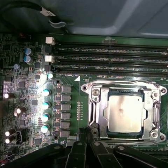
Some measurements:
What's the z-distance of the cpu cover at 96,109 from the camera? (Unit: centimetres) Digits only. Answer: 15.9
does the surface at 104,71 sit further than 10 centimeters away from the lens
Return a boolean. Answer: true
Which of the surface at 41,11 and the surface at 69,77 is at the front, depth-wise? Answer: surface at 41,11
